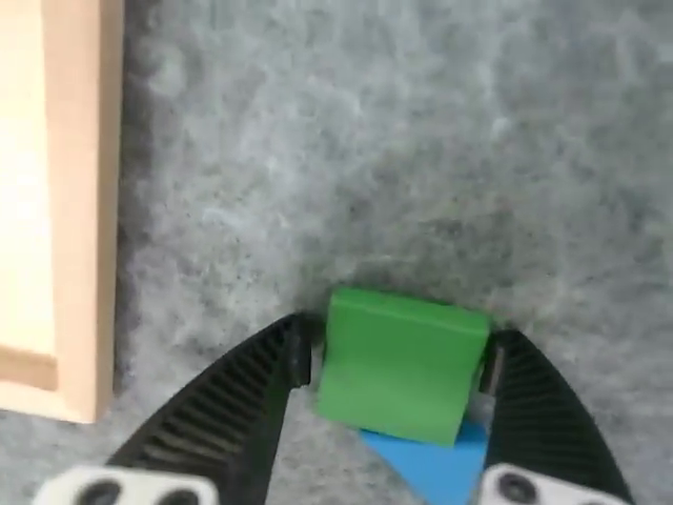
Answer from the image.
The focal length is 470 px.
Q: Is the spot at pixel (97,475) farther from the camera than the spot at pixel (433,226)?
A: No
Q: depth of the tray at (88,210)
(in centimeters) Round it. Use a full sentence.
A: The distance from the camera to the tray at (88,210) comes out to 10 centimeters.
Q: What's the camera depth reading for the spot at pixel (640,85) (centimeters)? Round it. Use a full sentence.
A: The estimated depth of the spot at pixel (640,85) from the camera is 9 centimeters.
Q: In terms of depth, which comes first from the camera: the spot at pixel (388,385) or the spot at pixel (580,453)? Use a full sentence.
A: Between the spot at pixel (580,453) and the spot at pixel (388,385), the nearer to the camera turns out to be the spot at pixel (580,453).
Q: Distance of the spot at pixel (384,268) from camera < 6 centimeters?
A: No
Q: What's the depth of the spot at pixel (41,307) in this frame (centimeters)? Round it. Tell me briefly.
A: The spot at pixel (41,307) sits 11 centimeters from the camera.
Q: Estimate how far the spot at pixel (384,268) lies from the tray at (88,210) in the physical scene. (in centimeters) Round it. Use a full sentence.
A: A straight line from the tray at (88,210) to the spot at pixel (384,268) would be 6 centimeters long.
